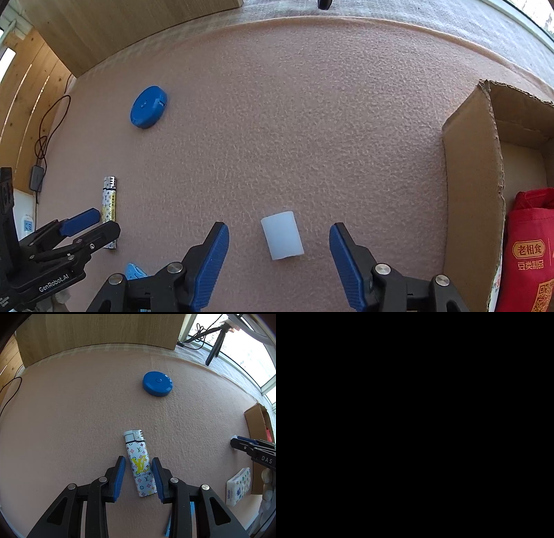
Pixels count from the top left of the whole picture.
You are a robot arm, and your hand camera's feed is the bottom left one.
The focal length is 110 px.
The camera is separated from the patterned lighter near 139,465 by 11.7 cm.
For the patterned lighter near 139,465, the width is 2.2 cm.
